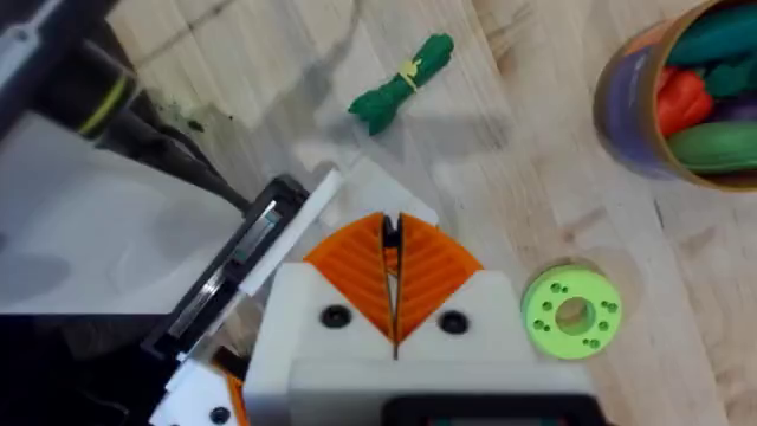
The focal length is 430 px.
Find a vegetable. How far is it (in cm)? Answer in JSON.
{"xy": [402, 82], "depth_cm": 36.0}
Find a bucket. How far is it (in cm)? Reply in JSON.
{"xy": [621, 101], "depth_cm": 33.0}
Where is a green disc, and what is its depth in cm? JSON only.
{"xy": [571, 310], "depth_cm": 41.6}
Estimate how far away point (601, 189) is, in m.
0.397
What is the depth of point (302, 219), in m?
0.201
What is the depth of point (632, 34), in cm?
37.5
